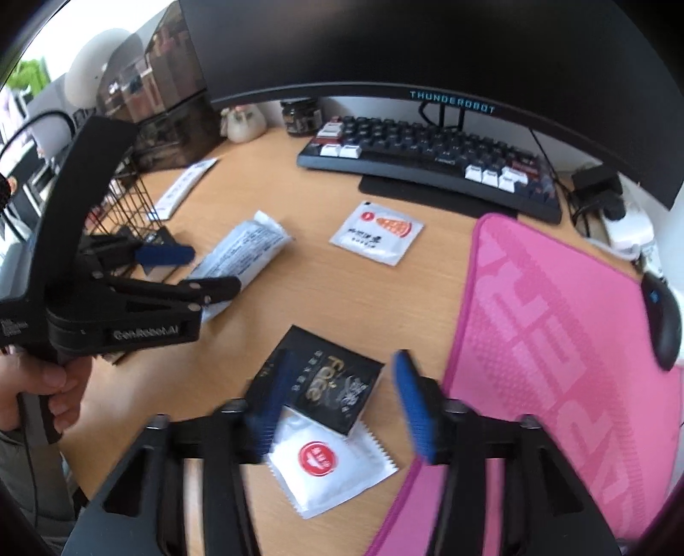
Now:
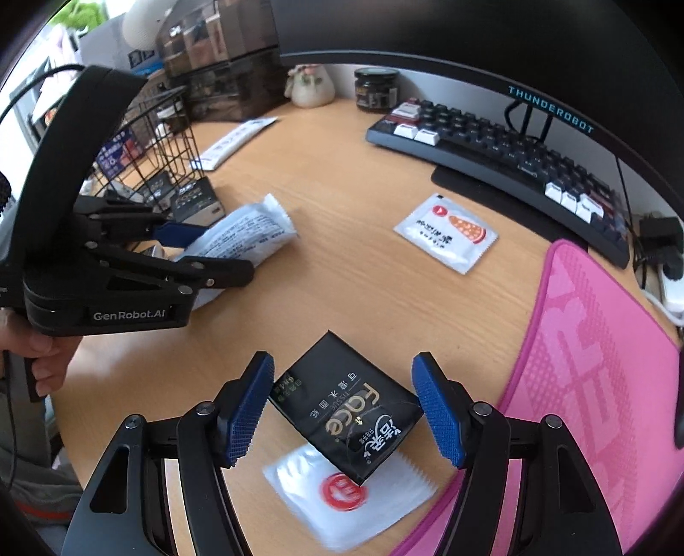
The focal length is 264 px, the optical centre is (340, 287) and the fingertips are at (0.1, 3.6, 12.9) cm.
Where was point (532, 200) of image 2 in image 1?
[454, 185]
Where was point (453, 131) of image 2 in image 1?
[374, 140]
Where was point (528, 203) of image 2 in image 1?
[450, 189]
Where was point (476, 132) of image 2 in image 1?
[395, 136]
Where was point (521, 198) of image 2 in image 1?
[443, 186]
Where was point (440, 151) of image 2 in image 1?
[363, 162]
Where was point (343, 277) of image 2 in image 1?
[293, 290]
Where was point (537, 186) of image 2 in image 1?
[457, 172]
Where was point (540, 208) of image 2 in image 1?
[462, 190]
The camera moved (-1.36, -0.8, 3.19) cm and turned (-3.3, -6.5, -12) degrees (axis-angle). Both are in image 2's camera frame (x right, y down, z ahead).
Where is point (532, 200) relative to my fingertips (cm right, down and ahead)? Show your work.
Match in image 1: (454, 185)
Lens distortion: too large to triangulate
Depth by eye ≈ 18.5 cm
Right of the camera ≈ 17.6 cm
Down from the camera ≈ -8.0 cm
Offset = (right, down, depth) - fingertips = (17.6, -8.0, 18.5) - (0.1, 3.6, 12.9) = (17.5, -11.6, 5.6) cm
Between the fingers? no
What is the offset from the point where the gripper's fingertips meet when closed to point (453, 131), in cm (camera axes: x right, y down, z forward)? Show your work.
Match in image 1: (374, 140)
Lens distortion: too large to triangulate
Depth by eye ≈ 22.4 cm
Right of the camera ≈ 11.9 cm
Down from the camera ≈ -16.4 cm
Offset = (right, down, depth) - fingertips = (11.9, -16.4, 22.4) - (0.1, 3.6, 12.9) = (11.8, -20.0, 9.5) cm
Between the fingers? no
